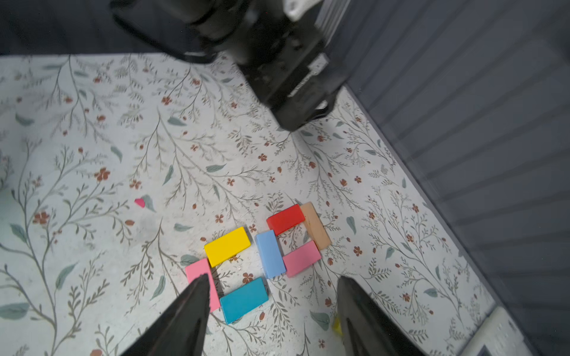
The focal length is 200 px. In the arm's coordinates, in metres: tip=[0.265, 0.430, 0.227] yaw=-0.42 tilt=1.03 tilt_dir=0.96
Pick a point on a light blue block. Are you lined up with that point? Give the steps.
Light blue block: pixel (246, 298)
Spot straight below the gripper: (229, 296)
Offset right in the picture ≈ 0.023 m
Offset up in the picture ≈ -0.002 m
Picture right, in the arm's axes = (cos(yaw), sin(yaw)) = (cos(-0.42), sin(-0.42)) = (0.913, -0.408)
Picture up, in the arm's axes = (-sin(yaw), cos(yaw)) = (0.408, 0.913)
Move = offset right * picture right + offset up * picture up = 0.023 * (0.913, -0.408) + (-0.002) * (0.408, 0.913) = (0.020, -0.011) m
Goal = tip + move = (0.265, 0.430) + (0.020, -0.011) = (0.285, 0.419) m
Distance to move = sqrt(0.020^2 + (-0.011)^2) = 0.023 m
Lined up (within 0.02 m)? 0.023 >= 0.02, so no
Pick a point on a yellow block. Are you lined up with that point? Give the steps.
Yellow block: pixel (226, 246)
Spot straight below the gripper: (229, 296)
Offset right in the picture ≈ -0.012 m
Offset up in the picture ≈ 0.058 m
Picture right, in the arm's axes = (cos(yaw), sin(yaw)) = (cos(-0.42), sin(-0.42)) = (0.913, -0.408)
Picture up, in the arm's axes = (-sin(yaw), cos(yaw)) = (0.408, 0.913)
Move = offset right * picture right + offset up * picture up = -0.012 * (0.913, -0.408) + 0.058 * (0.408, 0.913) = (0.013, 0.058) m
Goal = tip + move = (0.265, 0.430) + (0.013, 0.058) = (0.278, 0.488) m
Distance to move = sqrt(0.013^2 + 0.058^2) = 0.059 m
Lined up (within 0.02 m)? 0.059 >= 0.02, so no
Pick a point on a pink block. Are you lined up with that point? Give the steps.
Pink block: pixel (299, 260)
Spot straight below the gripper: (229, 296)
Offset right in the picture ≈ 0.101 m
Offset up in the picture ≈ 0.047 m
Picture right, in the arm's axes = (cos(yaw), sin(yaw)) = (cos(-0.42), sin(-0.42)) = (0.913, -0.408)
Picture up, in the arm's axes = (-sin(yaw), cos(yaw)) = (0.408, 0.913)
Move = offset right * picture right + offset up * picture up = 0.101 * (0.913, -0.408) + 0.047 * (0.408, 0.913) = (0.111, 0.002) m
Goal = tip + move = (0.265, 0.430) + (0.111, 0.002) = (0.376, 0.432) m
Distance to move = sqrt(0.111^2 + 0.002^2) = 0.111 m
Lined up (within 0.02 m)? 0.111 >= 0.02, so no
